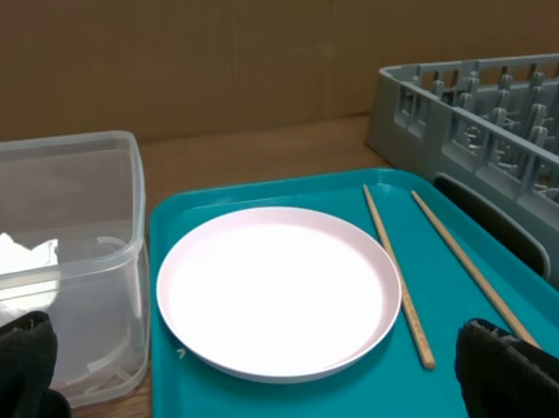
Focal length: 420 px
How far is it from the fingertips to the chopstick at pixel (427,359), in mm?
231 millimeters

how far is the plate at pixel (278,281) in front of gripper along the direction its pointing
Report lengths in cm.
20.4 centimeters

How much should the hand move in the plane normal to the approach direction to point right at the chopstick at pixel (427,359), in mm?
right 114 millimeters / down 154 millimeters

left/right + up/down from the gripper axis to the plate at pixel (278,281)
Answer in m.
right 0.017 meters / down 0.149 meters

